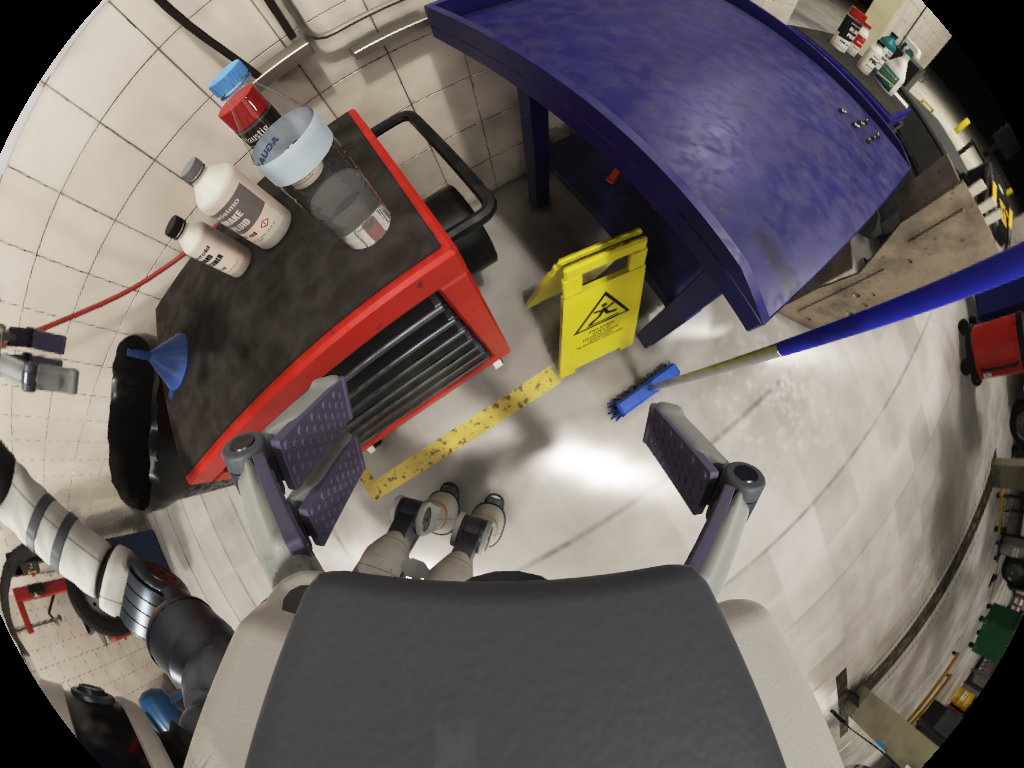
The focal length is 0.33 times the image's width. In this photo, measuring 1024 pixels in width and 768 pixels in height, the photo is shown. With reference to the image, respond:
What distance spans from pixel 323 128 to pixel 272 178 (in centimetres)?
6.9

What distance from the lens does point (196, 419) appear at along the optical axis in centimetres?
41.9

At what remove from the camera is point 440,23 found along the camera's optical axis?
40.3 centimetres

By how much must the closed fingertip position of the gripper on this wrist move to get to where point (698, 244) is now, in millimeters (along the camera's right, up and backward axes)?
(233, 187, -215)

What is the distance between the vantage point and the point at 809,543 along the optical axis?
1.002 m

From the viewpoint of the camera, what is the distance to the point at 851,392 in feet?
3.418

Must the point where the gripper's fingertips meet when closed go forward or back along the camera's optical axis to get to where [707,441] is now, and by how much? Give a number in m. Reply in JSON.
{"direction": "back", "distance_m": 0.029}

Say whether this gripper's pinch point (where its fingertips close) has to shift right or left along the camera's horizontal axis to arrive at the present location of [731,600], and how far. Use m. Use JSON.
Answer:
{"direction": "right", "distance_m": 0.038}

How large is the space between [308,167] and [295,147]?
29 mm

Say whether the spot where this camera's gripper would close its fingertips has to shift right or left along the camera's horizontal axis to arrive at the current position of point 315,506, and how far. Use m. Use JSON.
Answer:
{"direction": "left", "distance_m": 0.060}

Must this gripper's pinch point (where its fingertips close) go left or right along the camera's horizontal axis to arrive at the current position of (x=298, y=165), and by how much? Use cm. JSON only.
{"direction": "left", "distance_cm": 19.5}

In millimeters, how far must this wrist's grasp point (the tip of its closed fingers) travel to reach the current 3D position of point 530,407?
1065

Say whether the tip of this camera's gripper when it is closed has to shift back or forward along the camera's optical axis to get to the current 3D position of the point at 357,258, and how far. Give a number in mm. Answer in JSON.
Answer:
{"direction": "forward", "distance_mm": 274}

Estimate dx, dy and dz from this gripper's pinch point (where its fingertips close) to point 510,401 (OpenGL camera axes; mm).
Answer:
(-1, -46, -1069)

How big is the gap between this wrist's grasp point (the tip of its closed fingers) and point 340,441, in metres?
0.065

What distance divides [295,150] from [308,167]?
2.6 centimetres

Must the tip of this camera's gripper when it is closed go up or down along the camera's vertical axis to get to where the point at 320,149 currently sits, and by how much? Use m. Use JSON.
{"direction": "up", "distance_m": 0.240}

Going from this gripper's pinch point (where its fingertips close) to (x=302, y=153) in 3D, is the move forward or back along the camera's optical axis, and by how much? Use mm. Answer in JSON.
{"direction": "forward", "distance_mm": 86}

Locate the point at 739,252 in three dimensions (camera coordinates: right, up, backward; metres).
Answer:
(0.257, 0.148, -0.302)

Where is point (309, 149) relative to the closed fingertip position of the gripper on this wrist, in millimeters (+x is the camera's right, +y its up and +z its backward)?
(-183, 233, -89)
